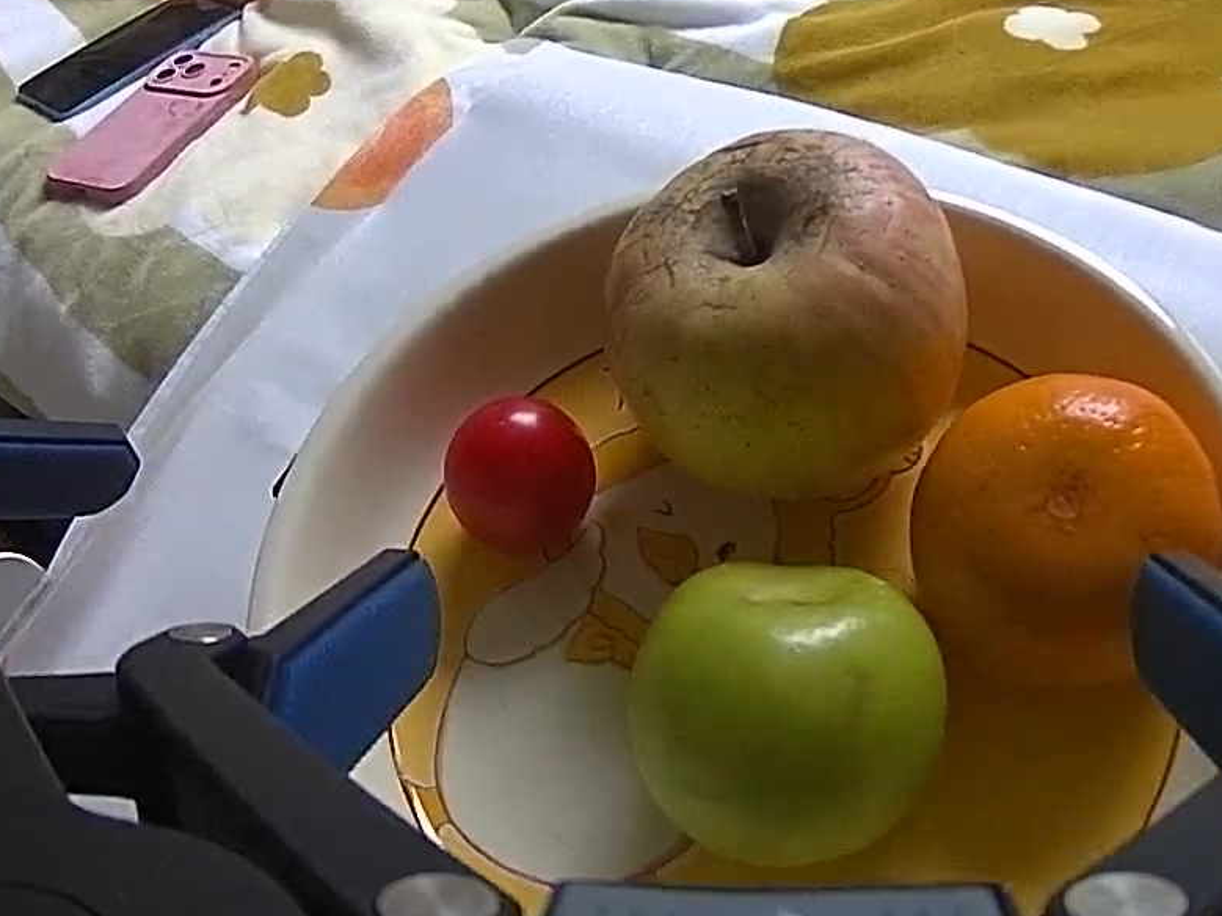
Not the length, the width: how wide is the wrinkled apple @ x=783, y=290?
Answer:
About 2.6 inches.
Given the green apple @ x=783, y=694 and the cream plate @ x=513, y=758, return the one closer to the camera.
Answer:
The green apple.
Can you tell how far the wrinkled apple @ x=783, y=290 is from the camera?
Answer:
About 8.0 inches.
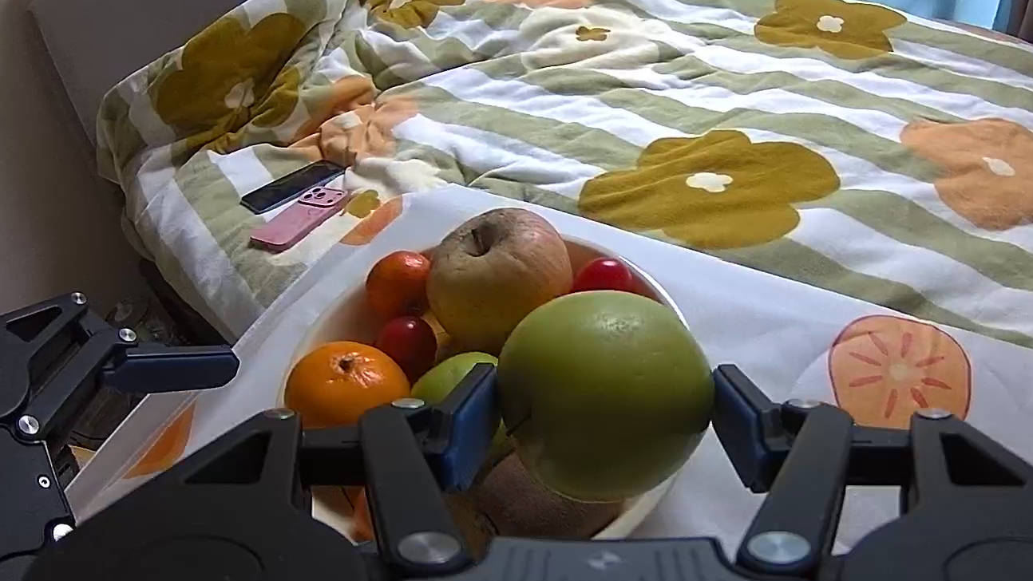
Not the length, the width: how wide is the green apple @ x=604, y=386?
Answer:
About 1.8 inches.
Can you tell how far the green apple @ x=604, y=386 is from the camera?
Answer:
About 4.7 inches.
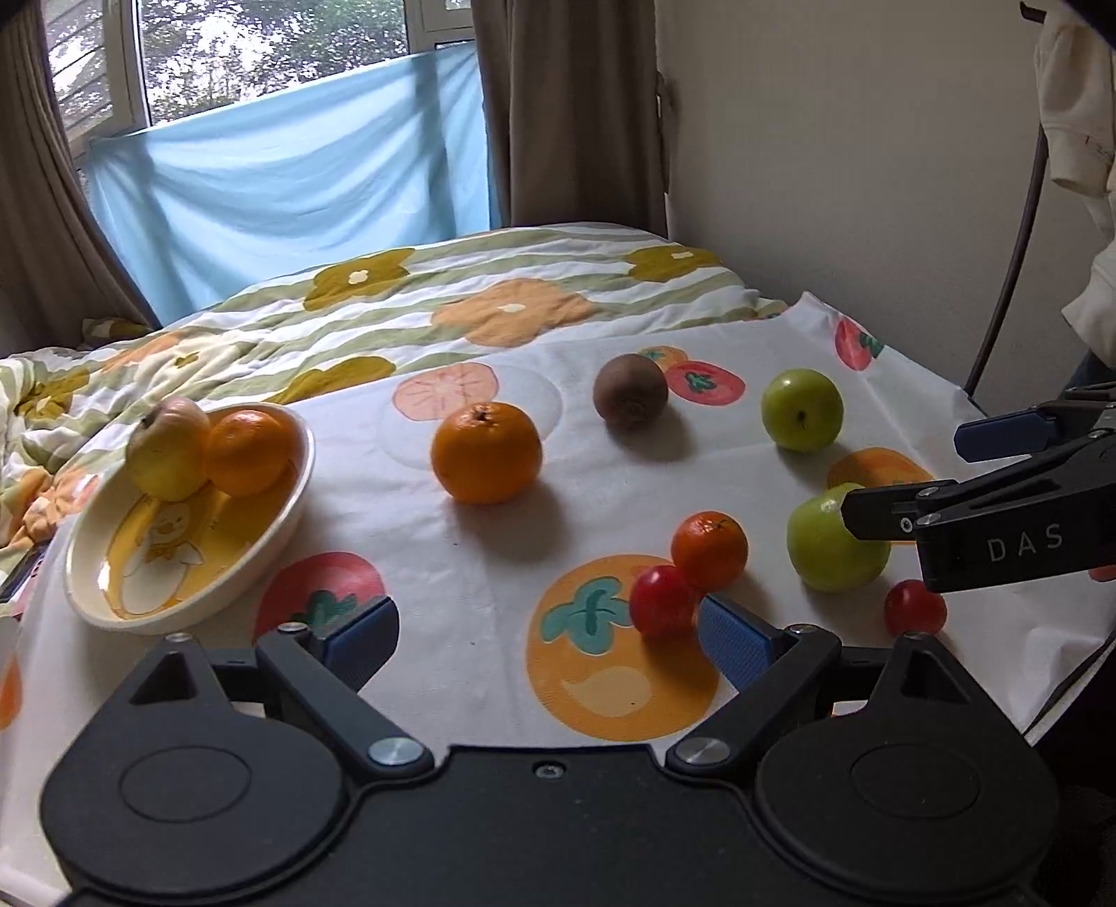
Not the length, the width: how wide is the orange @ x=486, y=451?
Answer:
About 2.4 inches.
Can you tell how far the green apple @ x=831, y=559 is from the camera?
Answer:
About 8.4 inches.
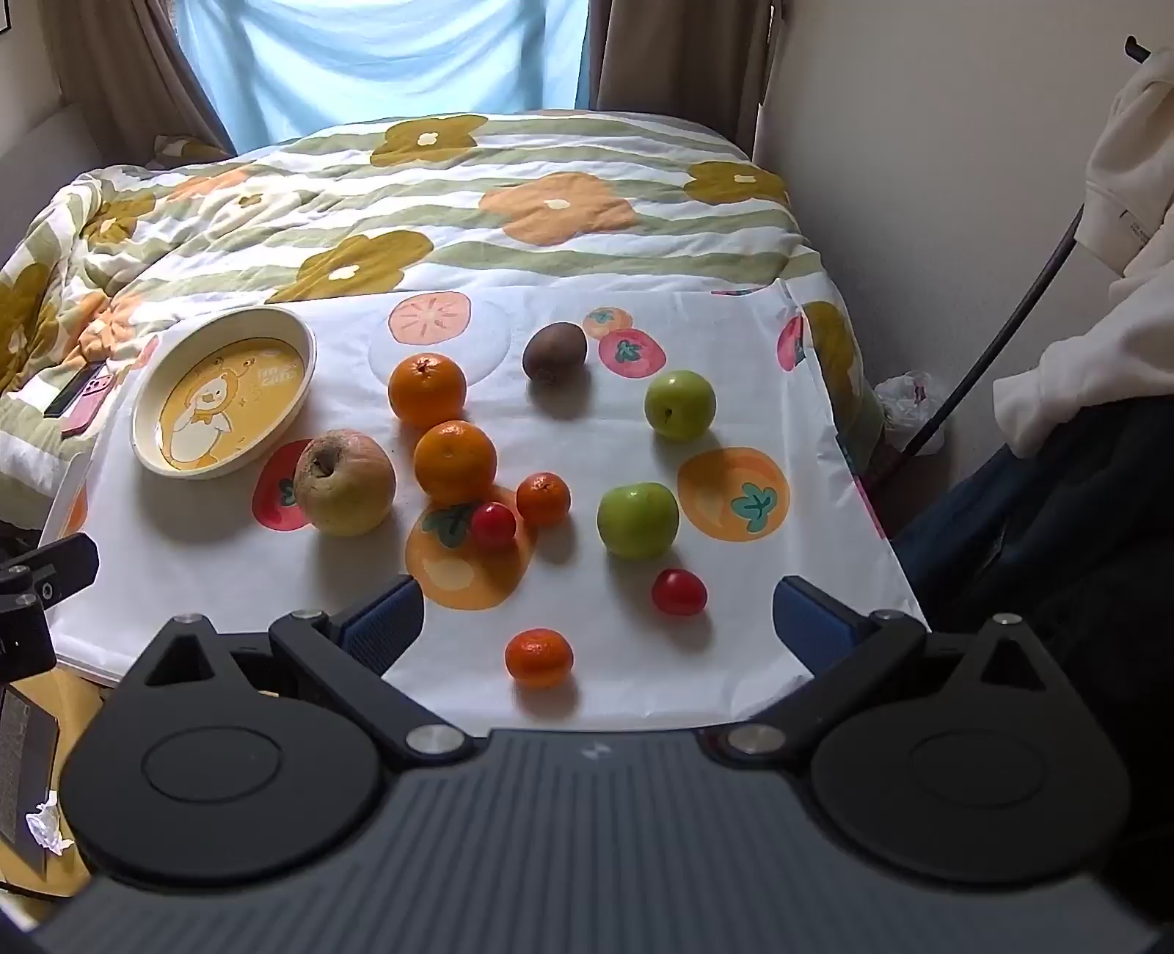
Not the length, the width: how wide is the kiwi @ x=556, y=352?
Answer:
About 2.3 inches.
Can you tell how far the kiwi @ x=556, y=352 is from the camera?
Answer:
About 17.1 inches.
